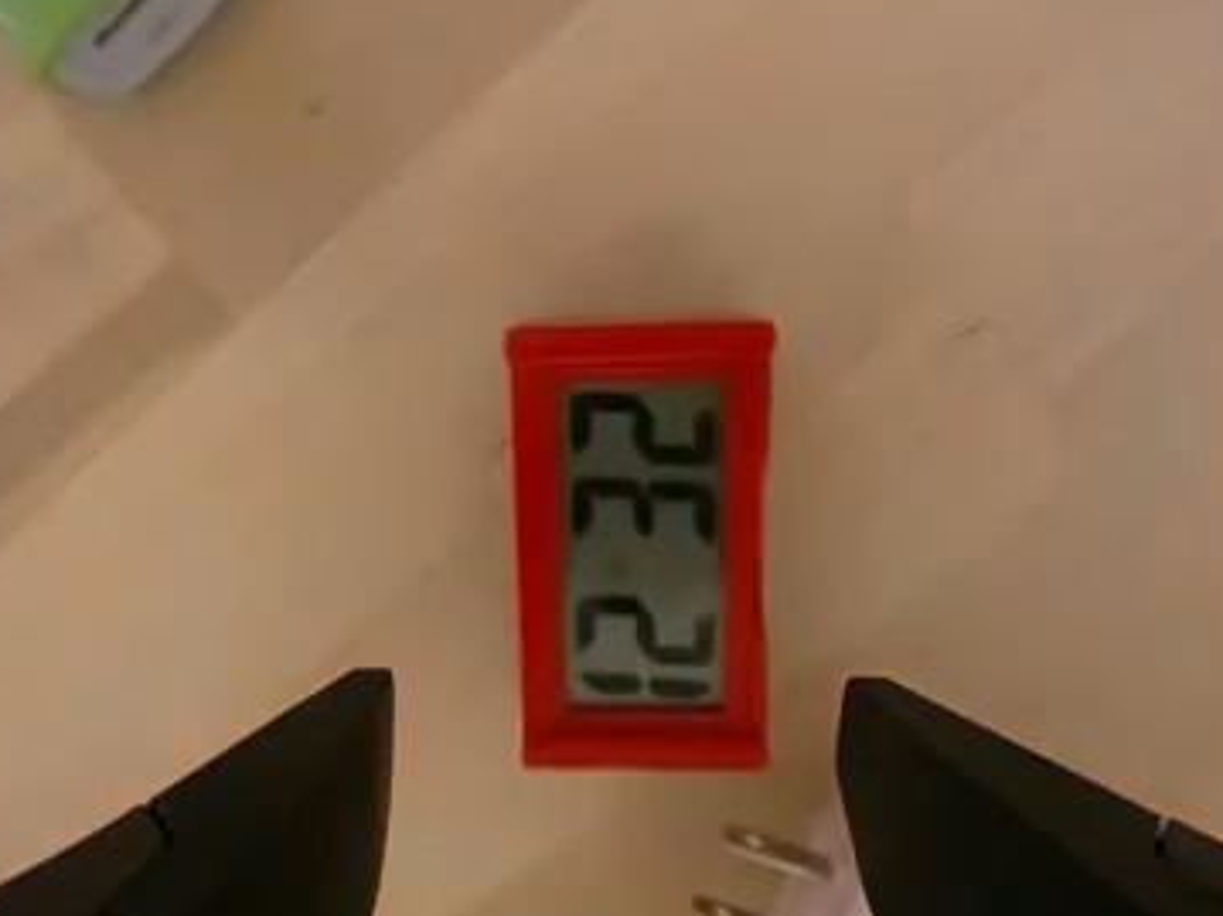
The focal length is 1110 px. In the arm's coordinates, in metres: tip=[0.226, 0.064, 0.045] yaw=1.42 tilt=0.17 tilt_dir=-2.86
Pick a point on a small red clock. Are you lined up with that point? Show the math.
Small red clock: at (642, 543)
Going straight down, the gripper lands at: (608, 603)
Error right in the picture ≈ 0.004 m
Error up in the picture ≈ 0.009 m
Picture right, in the arm's axes = (cos(yaw), sin(yaw)) = (cos(1.42), sin(1.42)) = (0.150, 0.989)
Picture up, in the arm's axes = (-sin(yaw), cos(yaw)) = (-0.989, 0.150)
Move = error right × picture right + error up × picture up = 0.004 × (0.150, 0.989) + 0.009 × (-0.989, 0.150) = (-0.008, 0.005) m
New position = tip + move = (0.226, 0.064) + (-0.008, 0.005) = (0.218, 0.069) m
Distance to move = √((-0.008)² + 0.005²) = 0.009 m
Lined up (within 0.02 m)? 0.009 < 0.02, so yes
